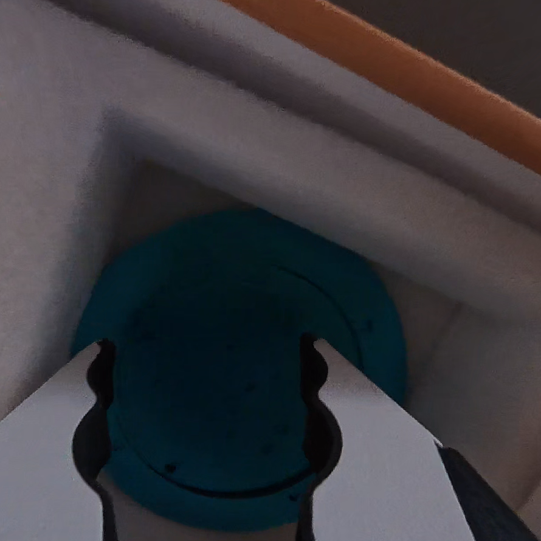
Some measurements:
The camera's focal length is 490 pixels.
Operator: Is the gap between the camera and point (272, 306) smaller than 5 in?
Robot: No
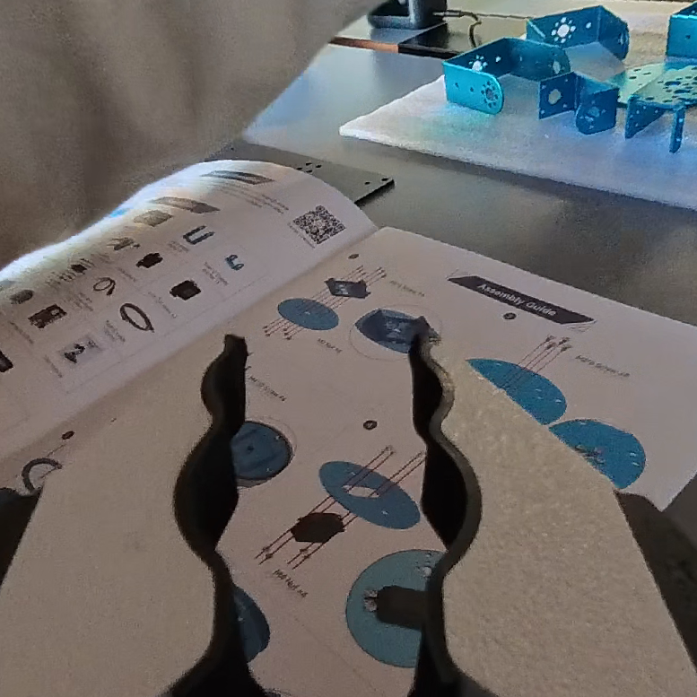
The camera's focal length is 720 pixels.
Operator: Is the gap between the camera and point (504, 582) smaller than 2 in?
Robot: No
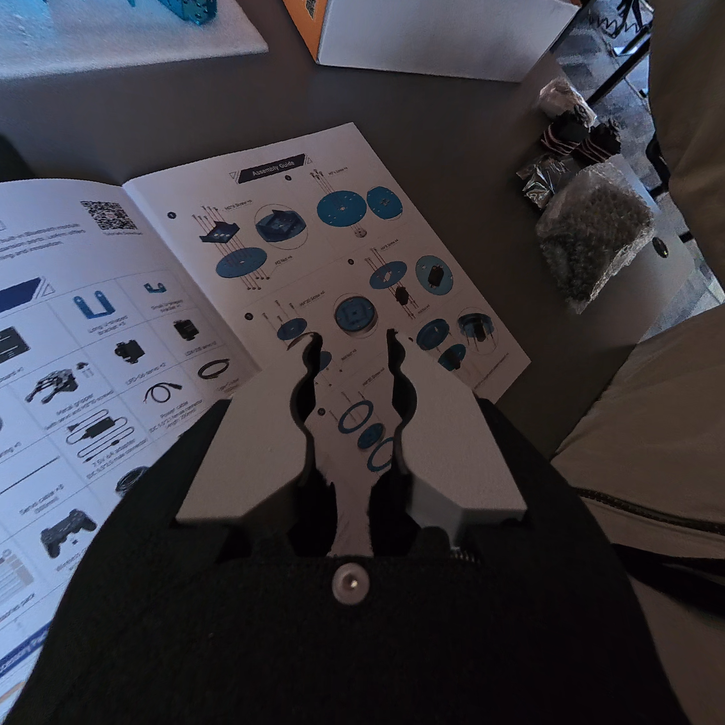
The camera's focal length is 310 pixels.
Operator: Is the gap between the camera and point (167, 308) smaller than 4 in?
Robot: No
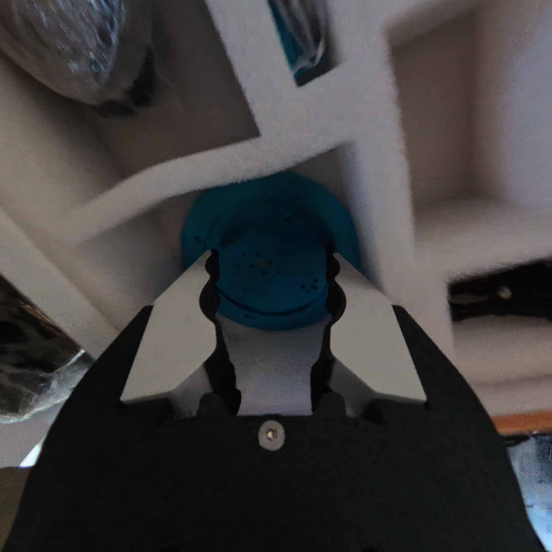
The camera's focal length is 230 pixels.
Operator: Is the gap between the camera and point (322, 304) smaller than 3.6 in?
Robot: No
